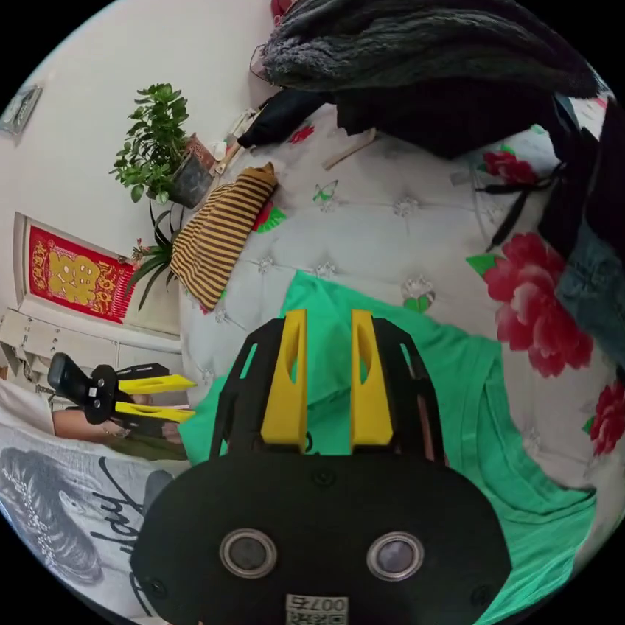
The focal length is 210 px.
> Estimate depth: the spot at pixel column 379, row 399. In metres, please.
Approx. 0.069 metres.
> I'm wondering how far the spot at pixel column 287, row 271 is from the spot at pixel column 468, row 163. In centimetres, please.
Approx. 27.9 centimetres.
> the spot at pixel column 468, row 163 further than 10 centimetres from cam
Yes.
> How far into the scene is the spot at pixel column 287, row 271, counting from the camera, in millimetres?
Approx. 277 millimetres.
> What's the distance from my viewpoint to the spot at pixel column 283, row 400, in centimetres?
Approx. 7.1 centimetres.
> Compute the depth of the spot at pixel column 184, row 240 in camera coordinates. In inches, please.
Approx. 18.8 inches.
